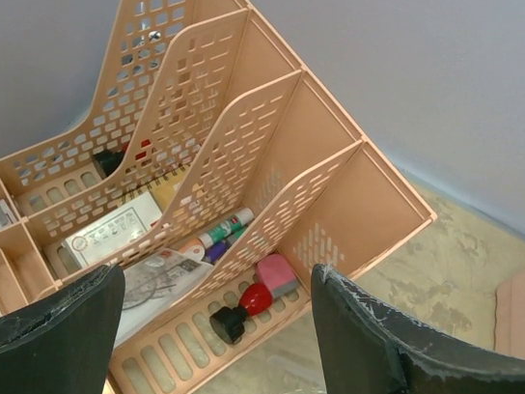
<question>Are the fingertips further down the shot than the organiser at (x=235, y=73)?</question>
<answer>Yes.</answer>
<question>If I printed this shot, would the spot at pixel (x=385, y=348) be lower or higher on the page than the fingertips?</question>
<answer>The spot at pixel (x=385, y=348) is lower in the shot.</answer>
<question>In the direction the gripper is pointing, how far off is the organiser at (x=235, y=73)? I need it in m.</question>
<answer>I'd say 0.313 metres.</answer>
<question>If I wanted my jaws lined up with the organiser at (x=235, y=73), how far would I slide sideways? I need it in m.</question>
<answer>Looks like 0.006 metres to the right.</answer>
